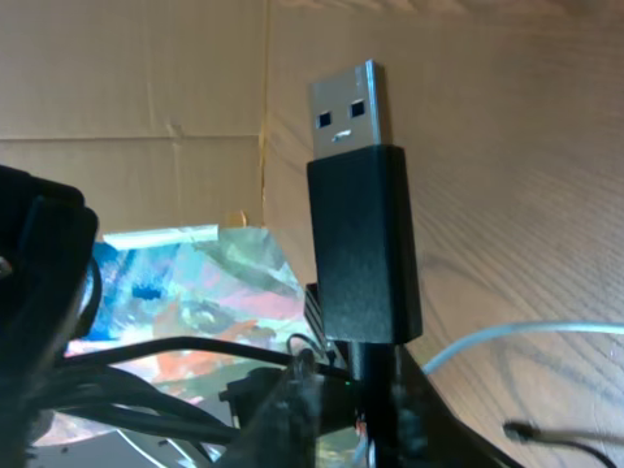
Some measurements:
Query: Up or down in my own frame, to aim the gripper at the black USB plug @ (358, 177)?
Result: up
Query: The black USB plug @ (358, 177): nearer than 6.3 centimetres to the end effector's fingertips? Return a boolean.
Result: true
